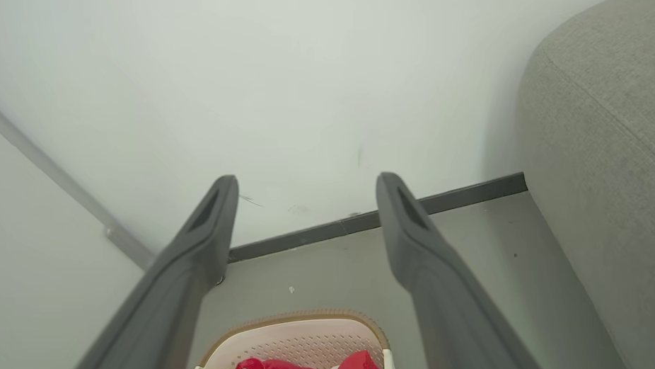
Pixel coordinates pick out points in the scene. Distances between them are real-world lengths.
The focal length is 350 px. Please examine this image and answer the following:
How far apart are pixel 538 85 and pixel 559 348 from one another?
1.146 ft

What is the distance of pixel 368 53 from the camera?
0.524 m

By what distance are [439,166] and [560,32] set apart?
0.967 ft

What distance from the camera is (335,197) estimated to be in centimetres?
72.8

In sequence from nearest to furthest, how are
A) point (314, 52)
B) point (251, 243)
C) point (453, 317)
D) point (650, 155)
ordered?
point (453, 317)
point (650, 155)
point (314, 52)
point (251, 243)

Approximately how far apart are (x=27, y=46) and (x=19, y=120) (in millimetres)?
186

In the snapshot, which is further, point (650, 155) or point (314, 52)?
point (314, 52)

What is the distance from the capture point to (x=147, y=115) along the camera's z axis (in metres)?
0.616

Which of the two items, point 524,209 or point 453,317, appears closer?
point 453,317

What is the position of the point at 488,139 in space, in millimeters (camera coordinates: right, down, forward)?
(269, -76, 618)

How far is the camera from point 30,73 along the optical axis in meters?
0.563

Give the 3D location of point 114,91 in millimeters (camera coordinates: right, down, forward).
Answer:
(-381, -167, 583)

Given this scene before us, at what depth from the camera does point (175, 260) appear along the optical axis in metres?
0.078

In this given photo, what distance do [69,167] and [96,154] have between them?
0.093 metres

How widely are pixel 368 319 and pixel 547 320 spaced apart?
26.7 cm

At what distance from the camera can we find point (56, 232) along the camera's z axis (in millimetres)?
670

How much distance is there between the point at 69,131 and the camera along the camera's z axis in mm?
644

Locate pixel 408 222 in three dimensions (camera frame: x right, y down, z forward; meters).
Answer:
(0.020, 0.009, 0.091)

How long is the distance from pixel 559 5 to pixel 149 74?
2.000ft

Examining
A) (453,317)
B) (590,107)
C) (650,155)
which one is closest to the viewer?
(453,317)

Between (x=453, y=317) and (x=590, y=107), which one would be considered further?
(x=590, y=107)

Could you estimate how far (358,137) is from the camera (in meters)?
0.626

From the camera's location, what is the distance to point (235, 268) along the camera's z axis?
2.864ft
